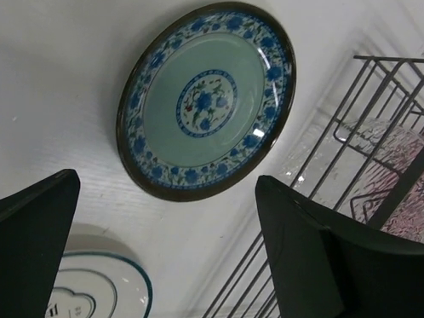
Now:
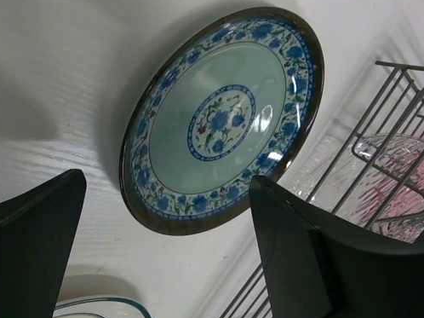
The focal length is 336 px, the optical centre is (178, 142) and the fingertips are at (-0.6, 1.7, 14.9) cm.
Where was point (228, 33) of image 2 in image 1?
[204, 24]
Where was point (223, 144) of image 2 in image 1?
[209, 123]
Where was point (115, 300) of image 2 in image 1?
[119, 258]
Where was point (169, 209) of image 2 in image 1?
[162, 177]
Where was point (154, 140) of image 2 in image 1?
[147, 114]
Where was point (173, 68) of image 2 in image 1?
[158, 51]
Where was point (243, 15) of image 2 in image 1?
[215, 8]
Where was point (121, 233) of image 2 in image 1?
[122, 194]
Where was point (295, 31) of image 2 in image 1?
[264, 23]
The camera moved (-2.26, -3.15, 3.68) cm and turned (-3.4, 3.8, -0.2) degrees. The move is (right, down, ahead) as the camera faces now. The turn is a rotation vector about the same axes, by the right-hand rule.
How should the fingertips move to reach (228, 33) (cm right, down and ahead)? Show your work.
In image 1: (204, 24)
Lens distortion: small
With the camera's turn undone = (204, 24) rotated by (3.4, -3.8, 0.2) degrees = (182, 2)
Parallax in x = 182 − 228 = -46 px
Pixels from centre = 182 − 178 = 4 px
Depth = (focal length × move right − pixels from centre × move ahead) / parallax = (336 × (-2.26) − 4 × 3.68) / (-46) = (-759.36 − 14.72) / (-46) = -774.08 / (-46) = 16.8 cm
Right of the camera = (x − centre x) × depth / focal length = (228 − 178) × 16.8 / 336 = 2.5 cm
Down from the camera = (y − centre y) × depth / focal length = (33 − 142) × 16.8 / 336 = -5.5 cm
Offset = (right, down, depth) − fingertips = (2.5, -5.5, 16.8) − (-0.6, 1.7, 14.9) = (3.1, -7.2, 1.9) cm
Between the fingers? no
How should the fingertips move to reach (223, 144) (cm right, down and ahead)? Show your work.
In image 1: (209, 123)
Lens distortion: small
With the camera's turn undone = (209, 123) rotated by (3.4, -3.8, 0.2) degrees = (187, 103)
Parallax in y = 103 − 144 = -41 px
Pixels from centre = 103 − 142 = -39 px
Depth = (focal length × move down − pixels from centre × move ahead) / parallax = (336 × (-3.15) − (-39) × 3.68) / (-41) = (-1058.4 − (-143.52)) / (-41) = -914.88 / (-41) = 22.3 cm
Right of the camera = (x − centre x) × depth / focal length = (223 − 178) × 22.3 / 336 = 3.0 cm
Down from the camera = (y − centre y) × depth / focal length = (144 − 142) × 22.3 / 336 = 0.1 cm
Offset = (right, down, depth) − fingertips = (3.0, 0.1, 22.3) − (-0.6, 1.7, 14.9) = (3.6, -1.6, 7.4) cm
Between the fingers? no
